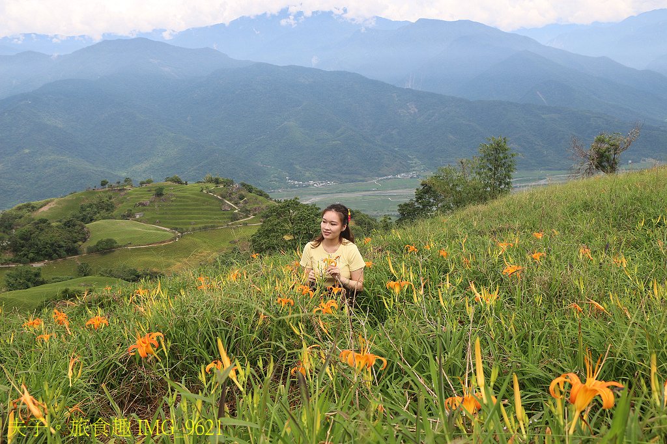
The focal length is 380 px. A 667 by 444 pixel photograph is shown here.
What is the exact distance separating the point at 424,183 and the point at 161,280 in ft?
124

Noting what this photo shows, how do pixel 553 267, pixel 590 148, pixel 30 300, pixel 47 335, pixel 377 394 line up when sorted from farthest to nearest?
pixel 590 148 → pixel 30 300 → pixel 553 267 → pixel 47 335 → pixel 377 394

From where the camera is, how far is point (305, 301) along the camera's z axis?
2311 mm

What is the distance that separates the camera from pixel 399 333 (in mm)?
1792

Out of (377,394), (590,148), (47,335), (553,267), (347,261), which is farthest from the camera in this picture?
(590,148)

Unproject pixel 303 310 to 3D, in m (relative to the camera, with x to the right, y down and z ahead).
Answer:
(-0.16, 0.49, 2.14)

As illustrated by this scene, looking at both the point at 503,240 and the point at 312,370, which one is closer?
the point at 312,370

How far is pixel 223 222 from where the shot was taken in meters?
77.3

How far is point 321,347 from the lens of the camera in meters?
1.56

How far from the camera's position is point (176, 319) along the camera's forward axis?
2.11 meters

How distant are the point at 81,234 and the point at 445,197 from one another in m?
61.7

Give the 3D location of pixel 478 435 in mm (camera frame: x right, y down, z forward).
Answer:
(298, 440, 791)

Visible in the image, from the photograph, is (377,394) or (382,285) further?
(382,285)

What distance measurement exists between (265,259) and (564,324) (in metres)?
3.65

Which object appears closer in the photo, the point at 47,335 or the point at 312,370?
the point at 312,370

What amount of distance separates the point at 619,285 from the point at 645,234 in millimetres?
1862

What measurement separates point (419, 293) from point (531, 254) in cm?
129

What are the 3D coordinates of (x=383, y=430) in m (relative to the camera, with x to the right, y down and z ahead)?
(0.13, 0.54, 0.99)

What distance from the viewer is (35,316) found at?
3.31 meters

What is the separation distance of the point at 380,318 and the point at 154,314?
1405mm

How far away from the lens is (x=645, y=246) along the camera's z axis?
316cm

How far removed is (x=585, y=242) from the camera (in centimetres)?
367

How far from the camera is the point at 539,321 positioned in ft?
6.06
